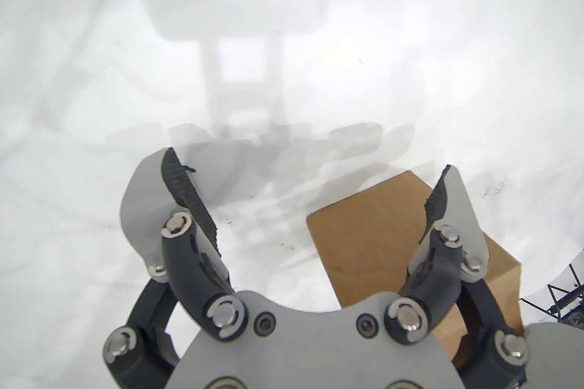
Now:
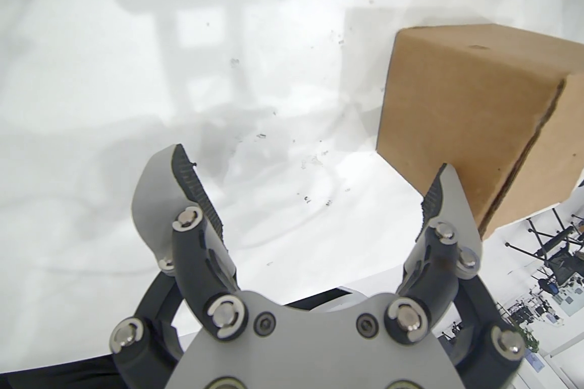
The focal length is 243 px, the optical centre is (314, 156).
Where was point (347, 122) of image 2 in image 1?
[250, 268]
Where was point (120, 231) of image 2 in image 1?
[64, 338]
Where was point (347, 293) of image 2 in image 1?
hidden
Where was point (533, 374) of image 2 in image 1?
out of view
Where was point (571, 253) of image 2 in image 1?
out of view
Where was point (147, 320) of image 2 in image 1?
on the gripper
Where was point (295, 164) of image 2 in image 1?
hidden
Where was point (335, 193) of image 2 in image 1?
hidden
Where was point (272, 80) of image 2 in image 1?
hidden
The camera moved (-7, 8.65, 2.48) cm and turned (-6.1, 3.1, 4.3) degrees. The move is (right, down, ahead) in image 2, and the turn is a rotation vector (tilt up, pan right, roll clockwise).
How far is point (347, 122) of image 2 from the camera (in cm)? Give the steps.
Same point in image 1: (250, 268)
Lens distortion: small
With the camera's turn undone = (250, 268) rotated by (6.1, -3.1, -4.3) degrees = (246, 244)
Parallax in y = 244 - 122 = 122 px
Pixels from centre = 244 - 156 = 88 px
Depth = (focal length * move down - pixels from centre * move ahead) / parallax = (243 * 8.65 - 88 * 2.48) / 122 = (2101.95 - 218.24) / 122 = 1883.71 / 122 = 15.4 cm
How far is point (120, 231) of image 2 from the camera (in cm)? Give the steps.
Same point in image 1: (64, 338)
Lens distortion: too large to triangulate
Depth by eye ~ 13.5 cm
